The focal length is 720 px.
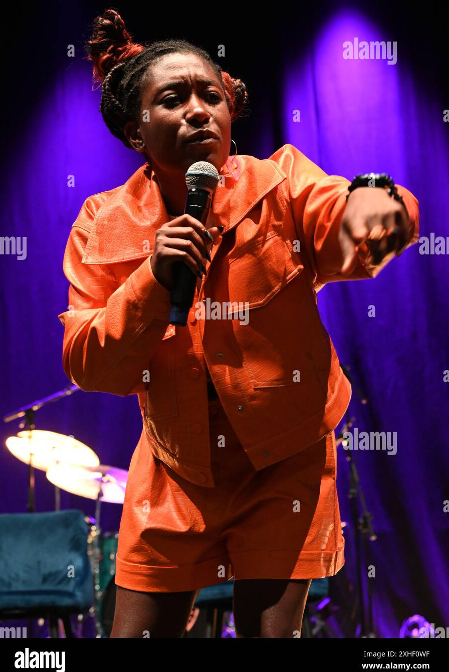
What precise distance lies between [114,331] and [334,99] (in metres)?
2.63

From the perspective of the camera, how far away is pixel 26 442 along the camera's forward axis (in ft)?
11.8

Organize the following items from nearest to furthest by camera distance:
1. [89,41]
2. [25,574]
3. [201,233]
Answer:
1. [201,233]
2. [89,41]
3. [25,574]

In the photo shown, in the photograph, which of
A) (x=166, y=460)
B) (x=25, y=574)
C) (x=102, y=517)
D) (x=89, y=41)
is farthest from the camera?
(x=102, y=517)

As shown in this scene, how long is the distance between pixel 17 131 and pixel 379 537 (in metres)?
2.75

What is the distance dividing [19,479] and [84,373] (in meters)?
2.68

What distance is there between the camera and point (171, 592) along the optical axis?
1.41m

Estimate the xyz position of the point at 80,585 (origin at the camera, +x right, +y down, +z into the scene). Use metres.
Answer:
(-0.64, 1.12, 3.22)

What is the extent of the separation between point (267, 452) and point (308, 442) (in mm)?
96

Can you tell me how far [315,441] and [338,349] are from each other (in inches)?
90.2

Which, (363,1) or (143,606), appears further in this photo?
(363,1)

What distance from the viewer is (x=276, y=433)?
4.46 ft

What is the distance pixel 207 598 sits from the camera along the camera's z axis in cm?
307

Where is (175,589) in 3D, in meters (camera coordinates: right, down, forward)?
(-0.10, 0.50, 1.41)

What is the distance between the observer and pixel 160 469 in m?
1.49

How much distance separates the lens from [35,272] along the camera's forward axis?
3773mm

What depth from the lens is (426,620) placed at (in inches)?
139

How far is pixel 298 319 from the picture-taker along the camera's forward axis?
4.58ft

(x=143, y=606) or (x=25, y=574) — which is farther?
(x=25, y=574)

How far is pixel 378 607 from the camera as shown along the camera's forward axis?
359 centimetres

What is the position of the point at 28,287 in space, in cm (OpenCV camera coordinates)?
(-102, -26, 377)

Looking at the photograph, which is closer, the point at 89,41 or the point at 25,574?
the point at 89,41

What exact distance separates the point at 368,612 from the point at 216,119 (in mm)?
2726
